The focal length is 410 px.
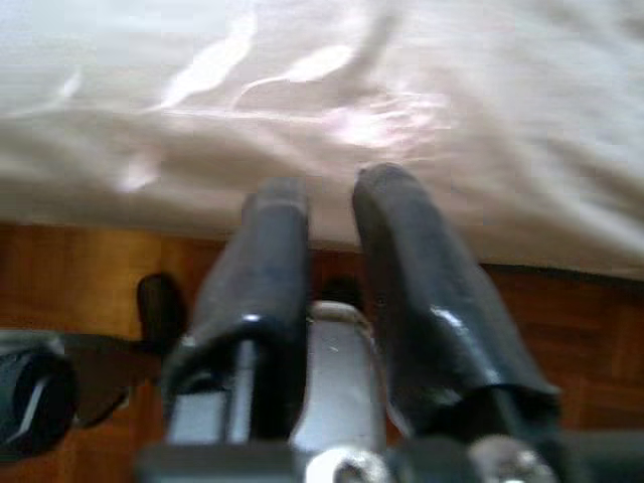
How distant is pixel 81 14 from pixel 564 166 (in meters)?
0.310

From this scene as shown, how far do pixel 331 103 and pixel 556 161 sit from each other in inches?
5.75

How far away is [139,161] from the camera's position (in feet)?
0.838

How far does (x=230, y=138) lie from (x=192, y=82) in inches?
1.59

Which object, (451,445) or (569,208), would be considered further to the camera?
(569,208)

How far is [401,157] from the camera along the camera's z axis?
0.816 ft

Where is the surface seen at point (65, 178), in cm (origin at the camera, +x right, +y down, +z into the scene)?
(-17.2, -3.9, 26.3)

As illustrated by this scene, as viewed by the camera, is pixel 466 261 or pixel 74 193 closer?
pixel 466 261

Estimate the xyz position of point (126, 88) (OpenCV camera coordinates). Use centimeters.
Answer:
(-12.1, -9.1, 24.1)

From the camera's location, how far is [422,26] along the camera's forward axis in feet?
0.776

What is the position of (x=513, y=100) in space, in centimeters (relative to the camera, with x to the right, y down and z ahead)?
(11.6, -8.3, 24.0)

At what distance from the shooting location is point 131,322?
0.780 meters

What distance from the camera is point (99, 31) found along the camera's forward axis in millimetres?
236

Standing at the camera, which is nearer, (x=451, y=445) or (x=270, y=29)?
(x=451, y=445)

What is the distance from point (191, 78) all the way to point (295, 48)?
0.066 metres

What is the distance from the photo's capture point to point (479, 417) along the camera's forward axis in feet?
0.225

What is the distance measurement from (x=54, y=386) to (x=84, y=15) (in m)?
0.309

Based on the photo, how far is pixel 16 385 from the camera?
12.29 inches

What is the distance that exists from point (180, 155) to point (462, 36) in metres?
0.187

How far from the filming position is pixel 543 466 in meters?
0.061

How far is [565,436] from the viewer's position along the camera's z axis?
64mm
